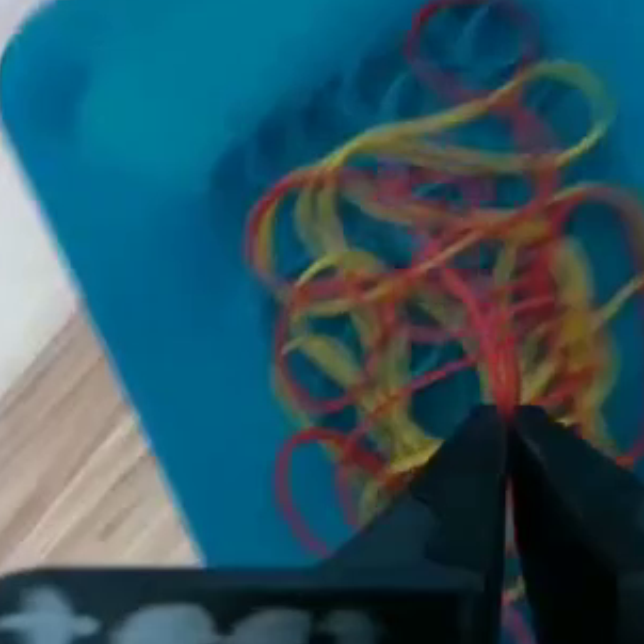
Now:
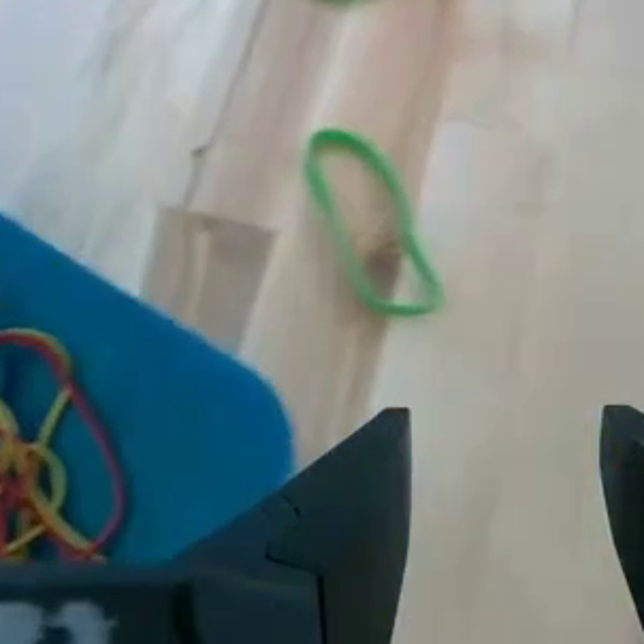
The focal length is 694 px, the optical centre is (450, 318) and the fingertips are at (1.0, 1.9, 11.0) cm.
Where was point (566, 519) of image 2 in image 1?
out of view
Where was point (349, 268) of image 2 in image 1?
out of view
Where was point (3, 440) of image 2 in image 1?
[573, 309]
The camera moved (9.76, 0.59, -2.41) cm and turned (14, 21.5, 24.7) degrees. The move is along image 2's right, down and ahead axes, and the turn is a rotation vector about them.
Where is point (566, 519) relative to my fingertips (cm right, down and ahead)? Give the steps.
Match in image 1: out of view, so can't triangulate
Estimated depth ≈ 20.7 cm
Right of the camera = (x − centre x) × depth ÷ focal length = (566 − 450) × 20.7 ÷ 694 = 3.5 cm
Down from the camera = (y − centre y) × depth ÷ focal length = (519 − 318) × 20.7 ÷ 694 = 6.0 cm
Offset = (right, down, depth) − fingertips = (3.5, 6.0, 20.7) − (1.0, 1.9, 11.0) = (2.5, 4.1, 9.7) cm
Would the fingertips close on that exact spot? no
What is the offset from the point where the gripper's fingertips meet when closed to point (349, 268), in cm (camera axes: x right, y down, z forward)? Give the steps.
Match in image 1: out of view, so can't triangulate
Estimated depth ≈ 23.0 cm
Right of the camera = (x − centre x) × depth ÷ focal length = (349 − 450) × 23.0 ÷ 694 = -3.3 cm
Down from the camera = (y − centre y) × depth ÷ focal length = (268 − 318) × 23.0 ÷ 694 = -1.7 cm
Offset = (right, down, depth) − fingertips = (-3.3, -1.7, 23.0) − (1.0, 1.9, 11.0) = (-4.3, -3.6, 12.0) cm
Would the fingertips close on that exact spot? no
